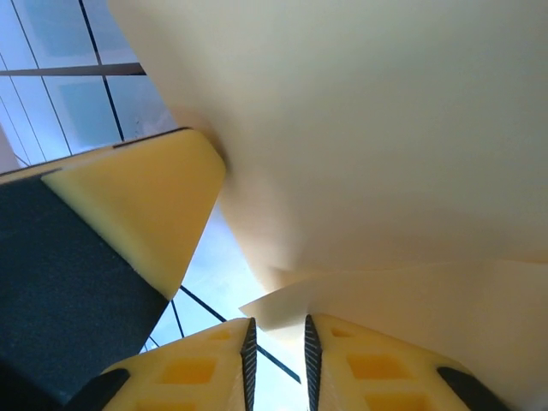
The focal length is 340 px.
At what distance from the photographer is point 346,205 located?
0.231ft

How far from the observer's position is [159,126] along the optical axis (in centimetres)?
11.6

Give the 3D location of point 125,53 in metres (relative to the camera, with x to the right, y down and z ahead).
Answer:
(-0.050, -0.053, 0.114)

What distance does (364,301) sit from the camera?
7.8cm

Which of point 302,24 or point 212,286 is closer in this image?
point 302,24

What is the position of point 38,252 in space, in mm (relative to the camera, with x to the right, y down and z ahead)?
(-43, 8, 62)

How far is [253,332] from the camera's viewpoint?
0.08 metres

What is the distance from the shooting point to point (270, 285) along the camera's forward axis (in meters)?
0.10

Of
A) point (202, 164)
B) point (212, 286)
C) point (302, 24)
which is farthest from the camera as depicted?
point (212, 286)

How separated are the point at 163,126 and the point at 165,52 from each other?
2.5 cm

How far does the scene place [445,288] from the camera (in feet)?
0.20

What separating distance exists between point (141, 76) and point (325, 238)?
0.08m

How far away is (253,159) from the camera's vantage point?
8.7 cm

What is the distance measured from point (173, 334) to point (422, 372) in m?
0.19

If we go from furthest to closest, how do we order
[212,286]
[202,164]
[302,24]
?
[212,286] → [202,164] → [302,24]

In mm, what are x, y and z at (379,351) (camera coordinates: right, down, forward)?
(21, 29, 68)

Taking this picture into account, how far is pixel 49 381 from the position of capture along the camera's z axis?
0.07 m

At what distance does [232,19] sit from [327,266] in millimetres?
60

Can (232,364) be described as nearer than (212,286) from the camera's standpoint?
Yes

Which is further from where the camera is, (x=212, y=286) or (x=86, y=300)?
(x=212, y=286)

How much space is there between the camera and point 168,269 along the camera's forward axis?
7.4 centimetres

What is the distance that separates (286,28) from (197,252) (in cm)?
9.5

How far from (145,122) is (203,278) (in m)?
0.07
